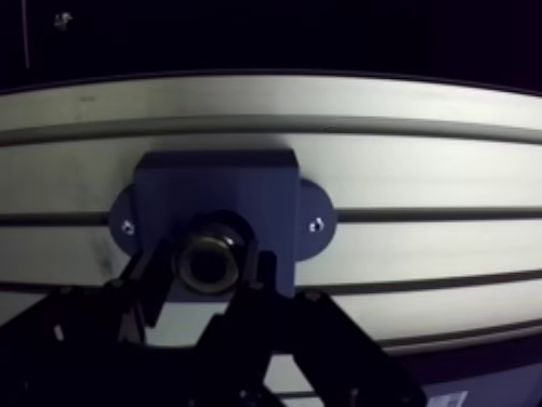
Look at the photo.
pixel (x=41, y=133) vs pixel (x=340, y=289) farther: Pixel (x=340, y=289)
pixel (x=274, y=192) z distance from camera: 18.8 cm
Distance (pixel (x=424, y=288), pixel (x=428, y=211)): 5.4 cm
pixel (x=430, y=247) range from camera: 23.4 cm
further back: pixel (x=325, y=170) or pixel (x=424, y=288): Pixel (x=424, y=288)
